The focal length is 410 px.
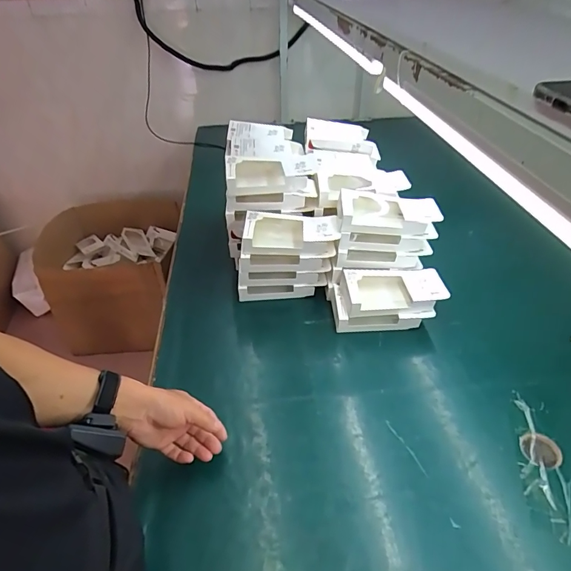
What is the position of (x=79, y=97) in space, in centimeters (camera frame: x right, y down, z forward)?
(-86.5, -78.9, 173.7)

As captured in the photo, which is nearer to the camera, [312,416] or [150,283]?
[312,416]

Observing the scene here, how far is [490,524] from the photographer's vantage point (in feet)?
1.805

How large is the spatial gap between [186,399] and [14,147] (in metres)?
1.763

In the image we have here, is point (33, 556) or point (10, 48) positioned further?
point (10, 48)

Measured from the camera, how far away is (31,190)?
1.850 m

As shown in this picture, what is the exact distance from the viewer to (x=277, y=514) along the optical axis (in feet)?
1.842

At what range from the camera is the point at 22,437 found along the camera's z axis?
318 millimetres

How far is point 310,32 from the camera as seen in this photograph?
1448 mm

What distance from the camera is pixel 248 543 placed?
0.529 m

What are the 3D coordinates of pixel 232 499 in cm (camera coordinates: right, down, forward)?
(-7.3, 29.7, 57.4)

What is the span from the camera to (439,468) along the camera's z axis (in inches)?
23.88

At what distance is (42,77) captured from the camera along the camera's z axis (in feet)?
5.559

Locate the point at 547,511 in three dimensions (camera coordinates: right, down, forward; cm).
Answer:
(35.6, 30.8, 56.5)

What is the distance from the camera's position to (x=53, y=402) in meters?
0.475

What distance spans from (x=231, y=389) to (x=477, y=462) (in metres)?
0.401

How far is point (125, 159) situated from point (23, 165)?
444mm

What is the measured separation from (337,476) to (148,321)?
3.865ft

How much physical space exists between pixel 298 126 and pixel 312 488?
1344mm

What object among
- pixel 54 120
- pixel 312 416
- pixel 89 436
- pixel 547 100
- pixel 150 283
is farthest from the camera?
pixel 54 120

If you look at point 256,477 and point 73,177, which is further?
point 73,177

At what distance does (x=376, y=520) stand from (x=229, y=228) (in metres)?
0.614

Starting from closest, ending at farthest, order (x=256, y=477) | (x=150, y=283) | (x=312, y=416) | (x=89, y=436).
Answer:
1. (x=89, y=436)
2. (x=256, y=477)
3. (x=312, y=416)
4. (x=150, y=283)
